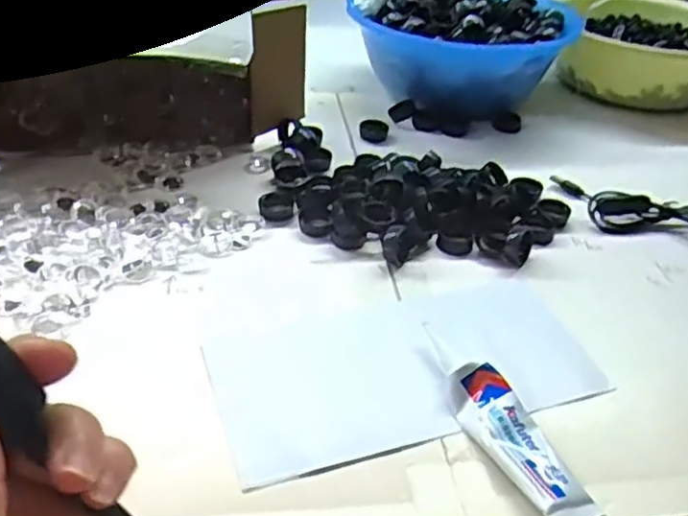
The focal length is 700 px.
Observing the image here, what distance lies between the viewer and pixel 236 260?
521mm

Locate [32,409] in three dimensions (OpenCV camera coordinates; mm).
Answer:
(-87, 42, 198)

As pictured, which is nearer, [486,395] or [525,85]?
[486,395]

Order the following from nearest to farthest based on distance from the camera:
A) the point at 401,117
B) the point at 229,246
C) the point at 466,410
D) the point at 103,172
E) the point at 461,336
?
the point at 466,410, the point at 461,336, the point at 229,246, the point at 103,172, the point at 401,117

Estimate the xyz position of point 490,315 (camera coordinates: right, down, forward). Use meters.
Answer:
(0.104, 0.041, 0.495)

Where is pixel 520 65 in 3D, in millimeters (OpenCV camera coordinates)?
(174, -190, 690)

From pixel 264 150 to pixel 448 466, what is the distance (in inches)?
14.86

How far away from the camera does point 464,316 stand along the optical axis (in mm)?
492

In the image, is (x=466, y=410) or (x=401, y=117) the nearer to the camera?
(x=466, y=410)

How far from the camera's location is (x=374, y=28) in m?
0.720

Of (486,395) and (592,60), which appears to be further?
(592,60)

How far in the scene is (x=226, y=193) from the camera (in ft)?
1.941

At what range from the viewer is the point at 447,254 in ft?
1.772

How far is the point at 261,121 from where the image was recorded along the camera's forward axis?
2.135 ft

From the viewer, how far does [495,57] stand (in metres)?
0.673

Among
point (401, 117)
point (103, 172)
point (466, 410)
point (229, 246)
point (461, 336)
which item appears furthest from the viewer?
point (401, 117)

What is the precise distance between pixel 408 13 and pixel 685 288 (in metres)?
0.402

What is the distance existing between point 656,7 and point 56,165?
0.737m

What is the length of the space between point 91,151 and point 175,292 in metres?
0.217

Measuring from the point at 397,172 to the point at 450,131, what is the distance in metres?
0.146

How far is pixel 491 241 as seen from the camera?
54.5cm

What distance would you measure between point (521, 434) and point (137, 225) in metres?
0.317

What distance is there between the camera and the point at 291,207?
569 mm
